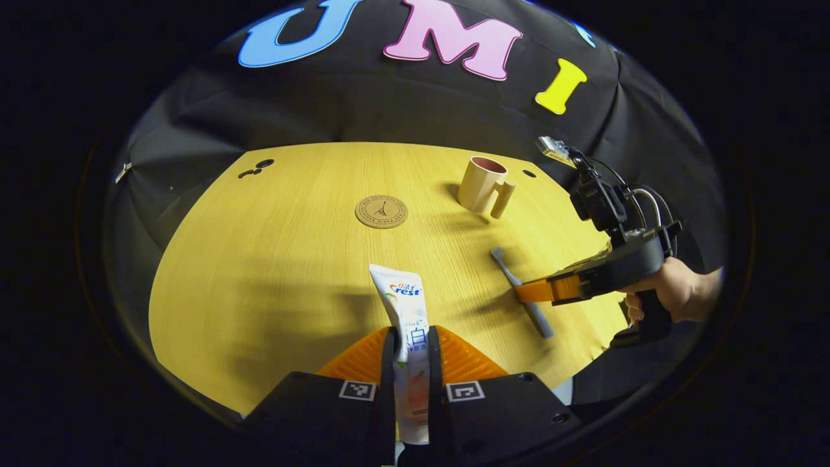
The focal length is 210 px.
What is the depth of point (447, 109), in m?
0.485
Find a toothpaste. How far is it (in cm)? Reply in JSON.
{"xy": [404, 305], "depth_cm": 13.4}
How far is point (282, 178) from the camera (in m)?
0.380
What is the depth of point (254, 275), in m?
0.210
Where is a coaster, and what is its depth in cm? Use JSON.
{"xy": [382, 211], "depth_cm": 34.5}
